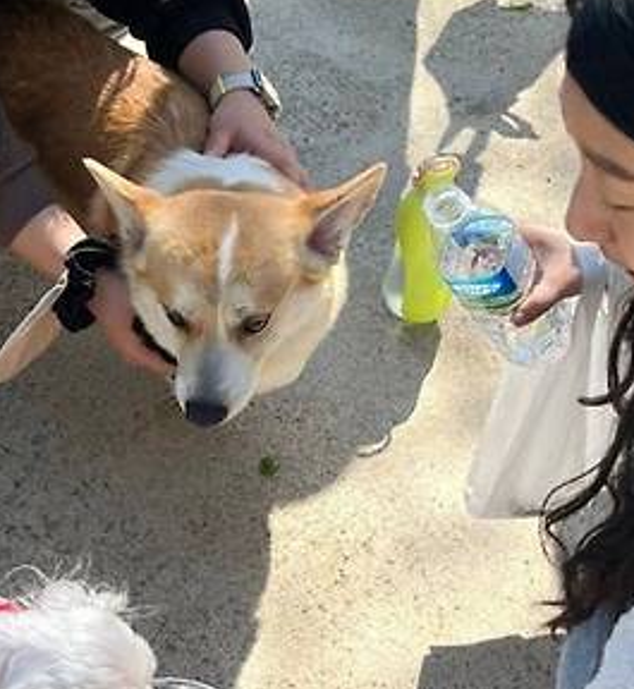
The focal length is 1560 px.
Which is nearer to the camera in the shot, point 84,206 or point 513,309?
point 513,309

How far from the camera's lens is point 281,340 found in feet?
8.93

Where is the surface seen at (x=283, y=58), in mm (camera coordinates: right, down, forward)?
(-77, -667, 3595)

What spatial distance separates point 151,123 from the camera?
2874mm

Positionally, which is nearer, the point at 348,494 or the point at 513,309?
the point at 513,309

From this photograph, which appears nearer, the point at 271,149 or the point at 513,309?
the point at 513,309

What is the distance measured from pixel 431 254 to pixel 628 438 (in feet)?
3.87

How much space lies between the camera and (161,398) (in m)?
2.86

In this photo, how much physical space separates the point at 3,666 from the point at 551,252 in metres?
0.99

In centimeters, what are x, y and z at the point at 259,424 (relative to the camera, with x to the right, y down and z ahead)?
(-10, 14, 286)

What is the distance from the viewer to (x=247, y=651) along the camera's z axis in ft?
8.17

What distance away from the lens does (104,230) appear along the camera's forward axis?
2.77 metres

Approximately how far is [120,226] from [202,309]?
22cm

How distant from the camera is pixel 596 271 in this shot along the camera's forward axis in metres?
2.30

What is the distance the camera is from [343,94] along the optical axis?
11.6 feet

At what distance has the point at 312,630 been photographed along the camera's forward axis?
2530mm

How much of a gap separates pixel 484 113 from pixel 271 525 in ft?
4.22

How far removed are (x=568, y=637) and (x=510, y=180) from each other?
145 centimetres

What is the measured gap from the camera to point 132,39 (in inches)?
133

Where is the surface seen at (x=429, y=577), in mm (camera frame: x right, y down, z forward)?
(182, 376, 2627)

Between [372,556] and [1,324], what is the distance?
832mm
